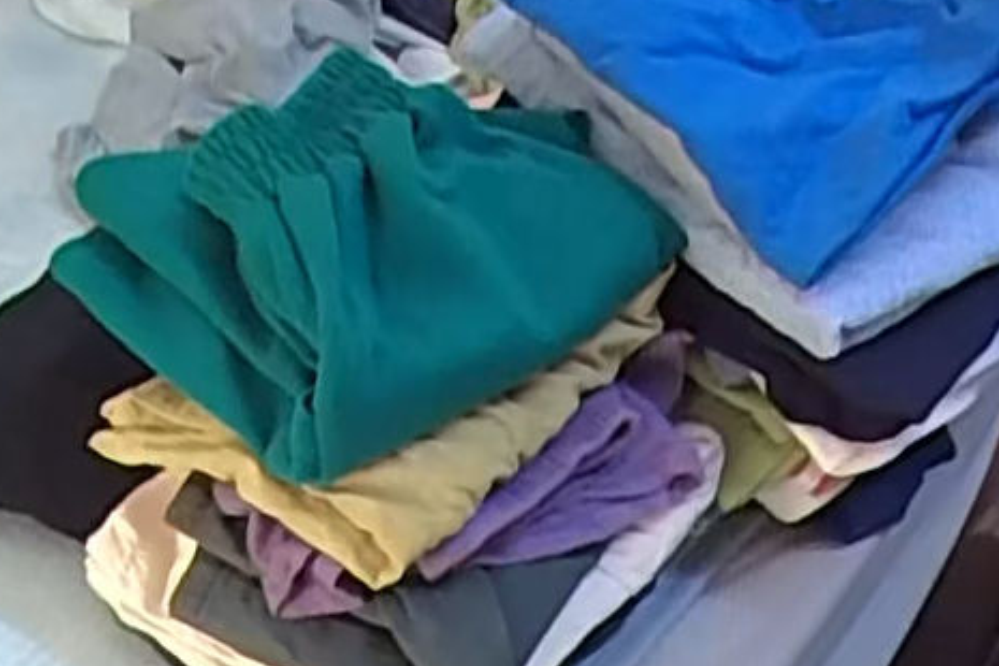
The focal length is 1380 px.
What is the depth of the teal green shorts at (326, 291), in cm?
53.7
